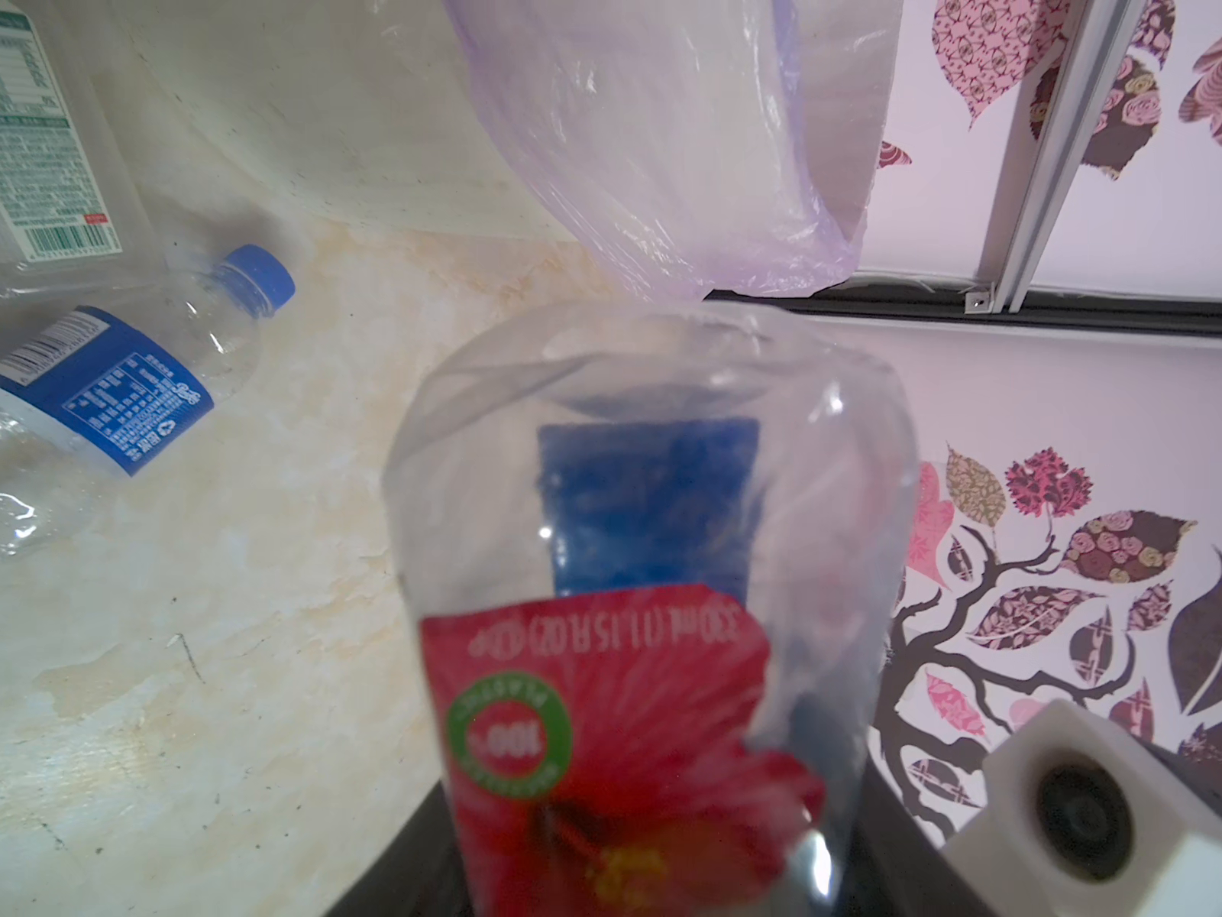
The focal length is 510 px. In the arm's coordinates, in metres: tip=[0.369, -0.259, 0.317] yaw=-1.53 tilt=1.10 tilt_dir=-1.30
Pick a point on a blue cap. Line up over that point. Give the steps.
Blue cap: at (247, 259)
Going straight down, the gripper lands at: (40, 476)
Error right in the picture: about 0.079 m
Error up in the picture: about 0.089 m
Picture right, in the arm's axes = (cos(yaw), sin(yaw)) = (cos(-1.53), sin(-1.53)) = (0.041, -0.999)
Picture up, in the arm's axes = (-sin(yaw), cos(yaw)) = (0.999, 0.041)
Move = error right * picture right + error up * picture up = 0.079 * (0.041, -0.999) + 0.089 * (0.999, 0.041) = (0.092, -0.075) m
New position = tip + move = (0.369, -0.259) + (0.092, -0.075) = (0.461, -0.334) m
Length of the move = sqrt(0.092^2 + (-0.075)^2) = 0.119 m
Already lined up (within 0.02 m)? 0.119 >= 0.02, so no
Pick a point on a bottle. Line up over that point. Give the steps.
Bottle: at (85, 403)
Going straight down, the gripper lands at: (40, 476)
Error right in the picture: about 0.004 m
Error up in the picture: about 0.036 m
Picture right, in the arm's axes = (cos(yaw), sin(yaw)) = (cos(-1.53), sin(-1.53)) = (0.041, -0.999)
Picture up, in the arm's axes = (-sin(yaw), cos(yaw)) = (0.999, 0.041)
Move = error right * picture right + error up * picture up = 0.004 * (0.041, -0.999) + 0.036 * (0.999, 0.041) = (0.036, -0.003) m
New position = tip + move = (0.369, -0.259) + (0.036, -0.003) = (0.405, -0.262) m
Length of the move = sqrt(0.036^2 + (-0.003)^2) = 0.036 m
Already lined up (within 0.02 m)? 0.036 >= 0.02, so no
